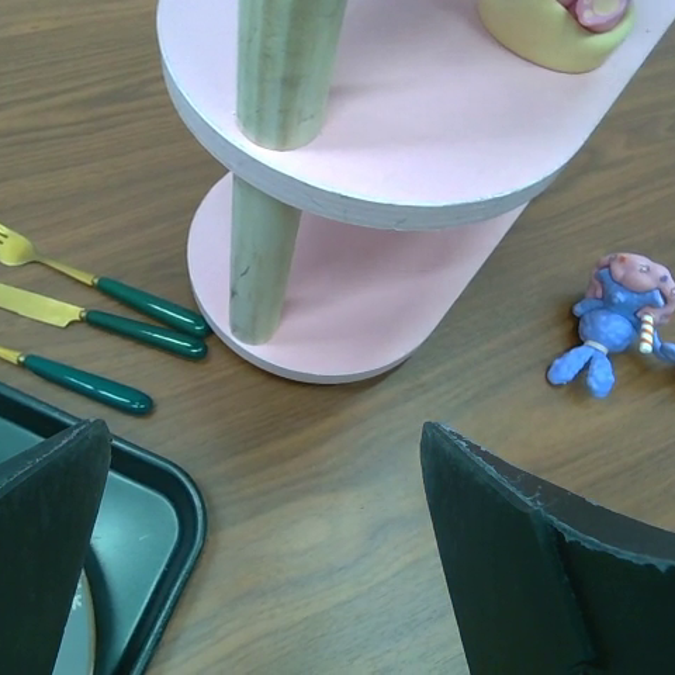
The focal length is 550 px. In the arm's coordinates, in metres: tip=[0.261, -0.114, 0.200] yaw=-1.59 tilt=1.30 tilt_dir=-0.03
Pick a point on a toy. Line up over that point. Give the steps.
Toy: at (630, 288)
Going straight down, the gripper lands at: (252, 526)
Gap right in the image ~ 0.238 m
Gap up in the image ~ 0.143 m
Image right, in the arm's axes = (cos(yaw), sin(yaw)) = (cos(-1.59), sin(-1.59)) = (-0.019, -1.000)
Image up, in the arm's axes = (-sin(yaw), cos(yaw)) = (1.000, -0.019)
Move = gap right * image right + gap up * image up = 0.238 * (-0.019, -1.000) + 0.143 * (1.000, -0.019) = (0.138, -0.241) m
Goal = tip + move = (0.261, -0.114) + (0.138, -0.241) = (0.399, -0.355) m
Length of the move = sqrt(0.138**2 + (-0.241)**2) = 0.278 m
Lined up to begin with (within 0.02 m)? 0.278 >= 0.02, so no
